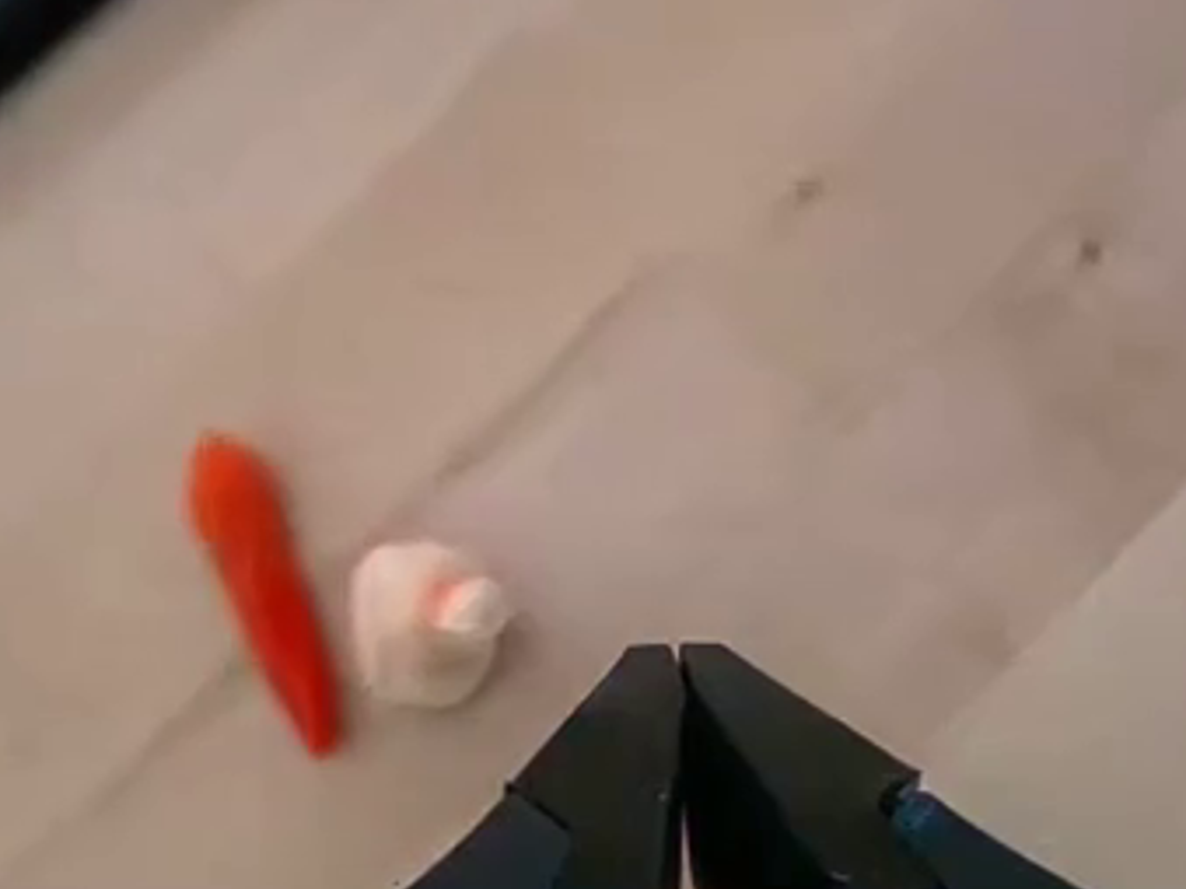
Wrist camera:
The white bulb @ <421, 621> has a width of 3 cm.
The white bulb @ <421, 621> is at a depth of 19 cm.
